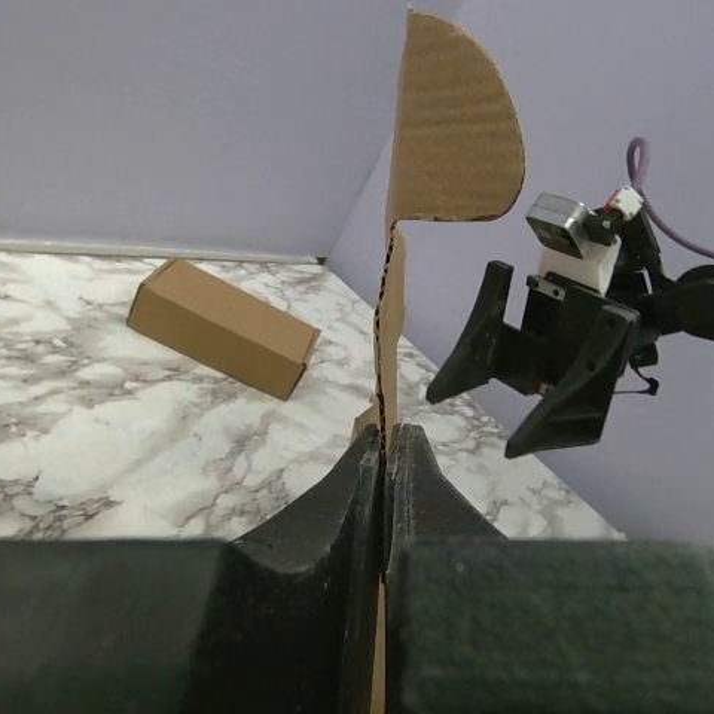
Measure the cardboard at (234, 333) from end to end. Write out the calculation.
True size ≈ 18.0 cm
Edge pixels: (140, 286), (305, 368)
Apparent size = √((305 − 140)² + (368 − 286)²) = 184 px
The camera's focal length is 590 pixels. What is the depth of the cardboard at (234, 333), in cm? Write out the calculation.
Distance from the camera = focal length × true size / apparent size = 590 × 18.0 / 184 = 57.7 cm
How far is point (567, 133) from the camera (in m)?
0.82
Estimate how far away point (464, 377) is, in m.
0.46
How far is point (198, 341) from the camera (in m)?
0.60
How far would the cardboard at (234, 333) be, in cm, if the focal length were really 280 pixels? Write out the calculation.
Distance from the camera = focal length × true size / apparent size = 280 × 18.0 / 184 = 27.4 cm
